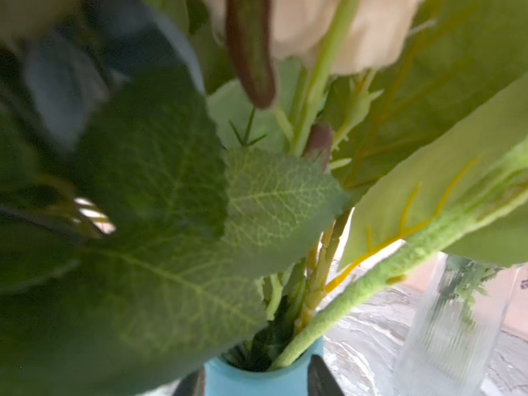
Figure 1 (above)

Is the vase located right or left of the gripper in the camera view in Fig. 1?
right
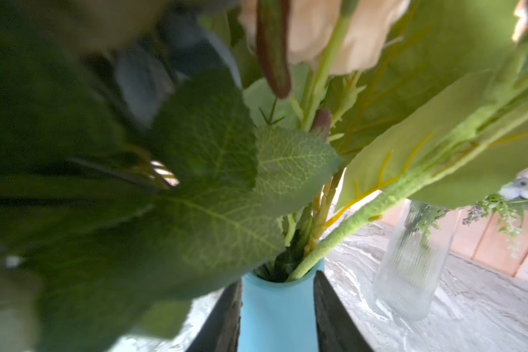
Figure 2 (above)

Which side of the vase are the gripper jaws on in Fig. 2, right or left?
left
